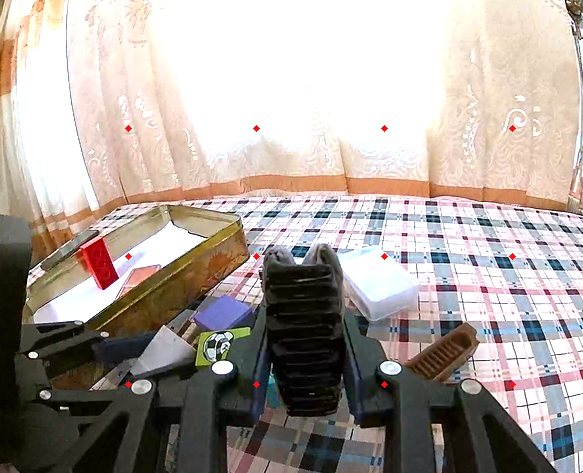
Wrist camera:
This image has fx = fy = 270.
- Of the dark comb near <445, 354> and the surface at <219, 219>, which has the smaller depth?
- the dark comb near <445, 354>
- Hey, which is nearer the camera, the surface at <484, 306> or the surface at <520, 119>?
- the surface at <484, 306>
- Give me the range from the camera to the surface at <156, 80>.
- ~0.446 m
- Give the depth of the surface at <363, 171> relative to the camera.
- ~0.449 m
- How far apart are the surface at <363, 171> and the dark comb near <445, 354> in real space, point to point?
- ~0.355 m
